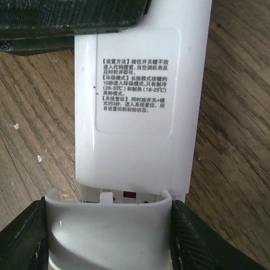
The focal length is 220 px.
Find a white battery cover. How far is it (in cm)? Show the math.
Location: (111, 216)
Endpoints: (49, 230), (169, 230)
Span in the image = 169 − 49 = 120 px
True span ≈ 4.7 cm
Depth = focal length × true span ÷ span in the image = 220 × 4.7 ÷ 120 = 8.6 cm
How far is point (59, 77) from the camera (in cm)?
15.5
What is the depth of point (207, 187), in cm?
11.4
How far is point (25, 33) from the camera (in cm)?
8.0
